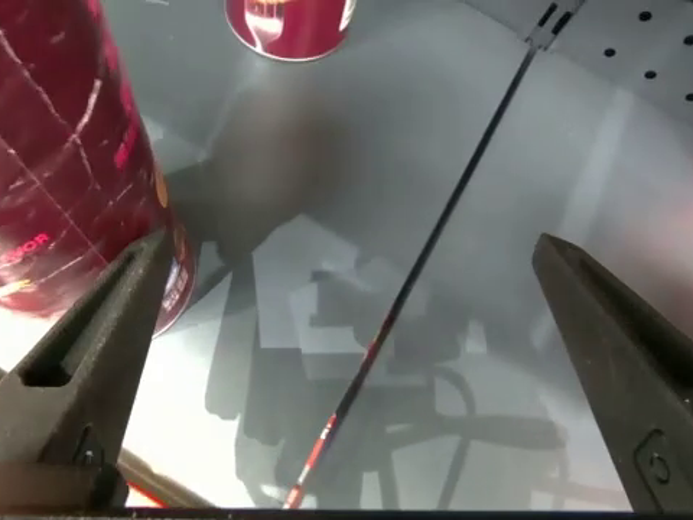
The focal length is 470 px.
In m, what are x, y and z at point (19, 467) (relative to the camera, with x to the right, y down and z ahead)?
(-0.042, 0.027, 0.059)

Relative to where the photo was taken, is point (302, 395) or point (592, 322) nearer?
point (592, 322)

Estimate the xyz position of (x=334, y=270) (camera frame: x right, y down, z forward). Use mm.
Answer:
(-6, 5, 224)

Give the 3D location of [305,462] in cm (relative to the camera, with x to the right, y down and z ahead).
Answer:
(-1.7, 8.2, 19.0)

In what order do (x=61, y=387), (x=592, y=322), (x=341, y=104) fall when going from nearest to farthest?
(x=61, y=387), (x=592, y=322), (x=341, y=104)

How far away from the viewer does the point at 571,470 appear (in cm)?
21.0

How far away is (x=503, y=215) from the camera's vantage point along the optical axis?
0.254 metres

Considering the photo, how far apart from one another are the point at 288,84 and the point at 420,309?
0.459 feet

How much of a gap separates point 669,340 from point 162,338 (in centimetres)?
17.6

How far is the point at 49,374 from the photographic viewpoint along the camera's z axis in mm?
77

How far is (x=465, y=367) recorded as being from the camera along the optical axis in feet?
0.717

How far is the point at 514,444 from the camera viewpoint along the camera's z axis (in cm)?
21.0

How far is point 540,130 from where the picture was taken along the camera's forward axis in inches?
11.01

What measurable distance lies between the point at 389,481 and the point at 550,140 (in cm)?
20.7

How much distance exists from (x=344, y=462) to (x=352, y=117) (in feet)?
0.565

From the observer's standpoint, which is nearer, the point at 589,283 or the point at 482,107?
the point at 589,283

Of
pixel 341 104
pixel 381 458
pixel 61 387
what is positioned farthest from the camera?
pixel 341 104

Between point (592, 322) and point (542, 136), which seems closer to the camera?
point (592, 322)

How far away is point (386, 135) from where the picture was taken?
257 millimetres

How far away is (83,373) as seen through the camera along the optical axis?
7.4 cm

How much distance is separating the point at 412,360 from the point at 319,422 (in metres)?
0.050

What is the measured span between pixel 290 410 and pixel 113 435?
0.118m

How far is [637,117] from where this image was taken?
0.974 feet
